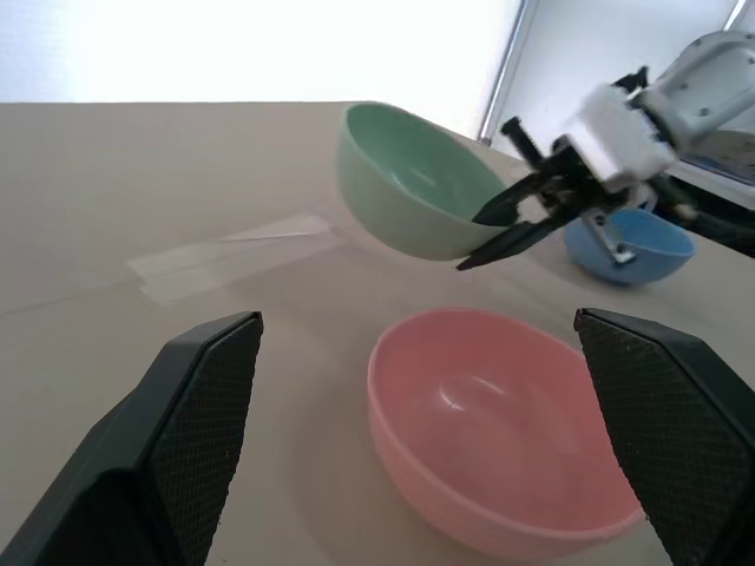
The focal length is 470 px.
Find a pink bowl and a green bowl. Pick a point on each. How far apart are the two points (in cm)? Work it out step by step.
Pink bowl: pixel (491, 436), depth ≈ 25.2 cm
Green bowl: pixel (420, 212), depth ≈ 26.1 cm
Gap across the image ≈ 12.9 cm
Depth gap = 26.1 - 25.2 = 0.9 cm
Total distance = √(gap across the image² + depth gap²) = √(12.9² + 0.9²) = 12.9 cm
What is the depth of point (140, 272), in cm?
32.0
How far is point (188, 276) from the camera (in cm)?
32.7
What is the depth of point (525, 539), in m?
0.159
